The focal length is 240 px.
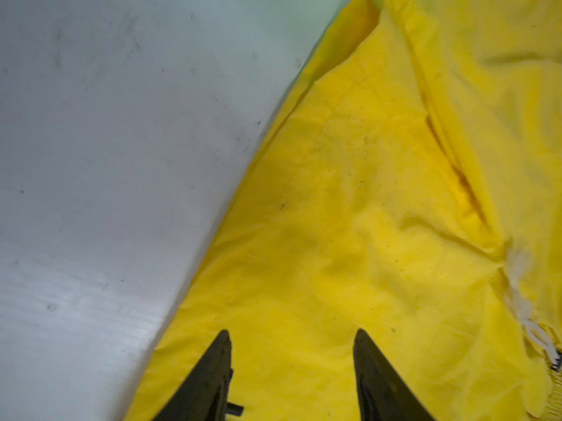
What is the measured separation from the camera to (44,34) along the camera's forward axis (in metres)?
0.109

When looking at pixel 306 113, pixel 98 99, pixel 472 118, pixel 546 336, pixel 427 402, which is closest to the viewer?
pixel 98 99

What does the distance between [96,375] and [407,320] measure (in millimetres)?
204

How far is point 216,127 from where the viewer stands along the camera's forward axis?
13.8 cm

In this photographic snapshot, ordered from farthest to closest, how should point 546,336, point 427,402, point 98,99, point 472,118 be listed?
point 546,336 > point 427,402 > point 472,118 > point 98,99

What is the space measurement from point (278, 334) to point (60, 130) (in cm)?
15.9

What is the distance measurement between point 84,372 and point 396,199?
0.685 ft

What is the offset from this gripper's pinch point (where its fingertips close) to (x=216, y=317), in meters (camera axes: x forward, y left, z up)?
(0.052, 0.042, -0.012)

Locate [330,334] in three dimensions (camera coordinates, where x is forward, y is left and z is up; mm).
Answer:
(173, -36, -85)

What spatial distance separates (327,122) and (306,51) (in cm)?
4.5

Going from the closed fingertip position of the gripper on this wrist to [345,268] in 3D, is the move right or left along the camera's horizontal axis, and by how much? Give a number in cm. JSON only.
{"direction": "right", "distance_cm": 4.3}

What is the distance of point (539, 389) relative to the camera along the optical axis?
27.1 cm

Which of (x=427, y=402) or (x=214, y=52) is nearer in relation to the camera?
(x=214, y=52)

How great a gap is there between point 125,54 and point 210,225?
0.301 ft

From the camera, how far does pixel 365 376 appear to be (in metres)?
0.079

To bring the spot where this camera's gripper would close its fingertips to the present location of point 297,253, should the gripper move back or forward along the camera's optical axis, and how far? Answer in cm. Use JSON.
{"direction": "forward", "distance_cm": 6.7}

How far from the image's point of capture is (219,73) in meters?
0.136

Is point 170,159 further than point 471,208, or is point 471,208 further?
point 471,208

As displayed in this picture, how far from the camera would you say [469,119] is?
0.182 metres

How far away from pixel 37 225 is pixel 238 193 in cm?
9.3

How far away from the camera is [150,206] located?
13.0 centimetres

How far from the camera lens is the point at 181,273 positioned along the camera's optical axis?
0.138 metres

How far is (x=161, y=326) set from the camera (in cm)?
13.7

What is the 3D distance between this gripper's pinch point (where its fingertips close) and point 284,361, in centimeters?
8.5

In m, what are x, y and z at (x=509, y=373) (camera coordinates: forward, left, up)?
(0.245, -0.244, -0.163)

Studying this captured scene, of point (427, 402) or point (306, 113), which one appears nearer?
point (306, 113)

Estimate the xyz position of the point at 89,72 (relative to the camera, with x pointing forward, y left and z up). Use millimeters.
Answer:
(116, 91, 62)
